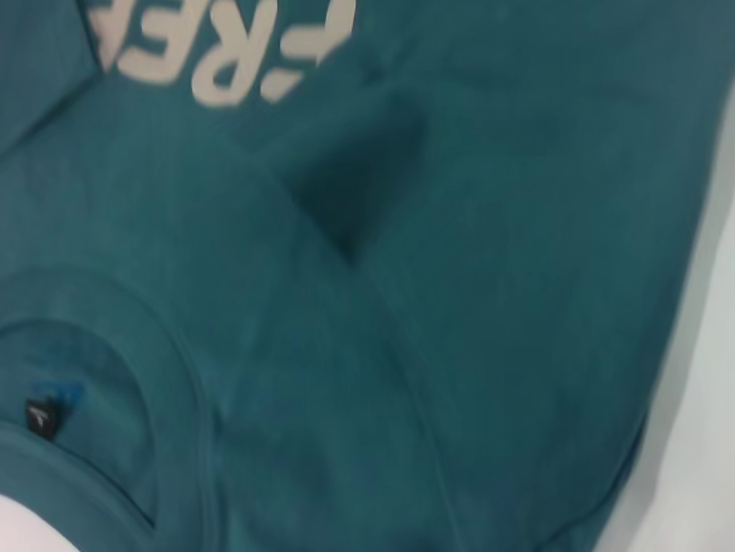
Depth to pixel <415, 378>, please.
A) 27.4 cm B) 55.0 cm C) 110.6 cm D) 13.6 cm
A
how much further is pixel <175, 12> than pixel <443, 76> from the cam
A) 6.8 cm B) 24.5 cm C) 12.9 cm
A
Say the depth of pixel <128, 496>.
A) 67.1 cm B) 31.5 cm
B
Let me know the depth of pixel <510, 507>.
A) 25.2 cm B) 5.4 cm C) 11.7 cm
A
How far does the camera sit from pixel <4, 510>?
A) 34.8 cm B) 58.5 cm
A
